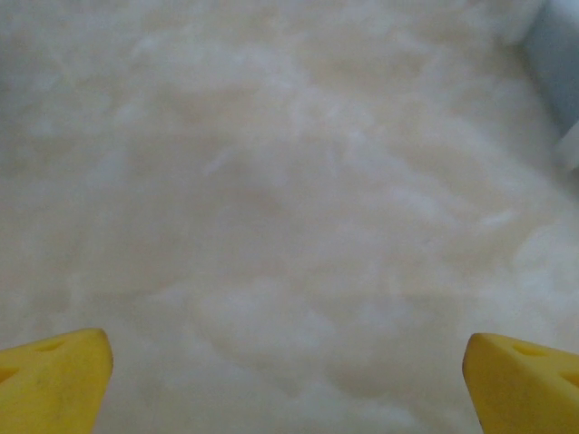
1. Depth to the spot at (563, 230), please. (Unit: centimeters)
14 centimeters
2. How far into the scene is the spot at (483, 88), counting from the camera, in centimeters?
19 centimeters
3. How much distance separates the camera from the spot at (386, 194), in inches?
6 inches
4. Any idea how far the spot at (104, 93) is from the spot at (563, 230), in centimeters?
22 centimeters
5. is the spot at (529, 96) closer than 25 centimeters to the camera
yes
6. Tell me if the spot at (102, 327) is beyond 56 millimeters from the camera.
yes
